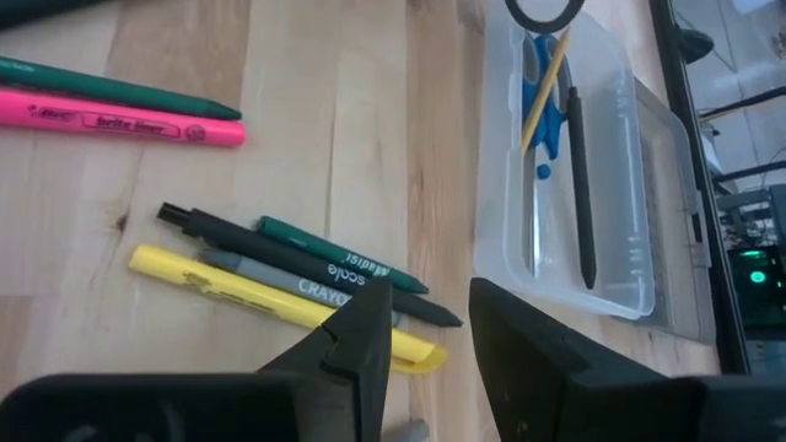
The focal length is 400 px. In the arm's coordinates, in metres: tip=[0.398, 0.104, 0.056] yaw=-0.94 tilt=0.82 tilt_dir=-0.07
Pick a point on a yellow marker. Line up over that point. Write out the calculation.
Yellow marker: at (276, 305)
Where the gripper would land: (327, 300)
Error right in the picture ≈ -0.020 m
Error up in the picture ≈ -0.002 m
Picture right, in the arm's axes = (cos(yaw), sin(yaw)) = (cos(-0.94), sin(-0.94)) = (0.590, -0.808)
Picture up, in the arm's axes = (-sin(yaw), cos(yaw)) = (0.808, 0.590)
Move = error right × picture right + error up × picture up = -0.020 × (0.590, -0.808) + (-0.002) × (0.808, 0.590) = (-0.013, 0.015) m
Goal = tip + move = (0.398, 0.104) + (-0.013, 0.015) = (0.385, 0.119) m
Length of the move = √((-0.013)² + 0.015²) = 0.01985 m
Lined up before moving (within 0.02 m)? 0.01985 < 0.02, so yes
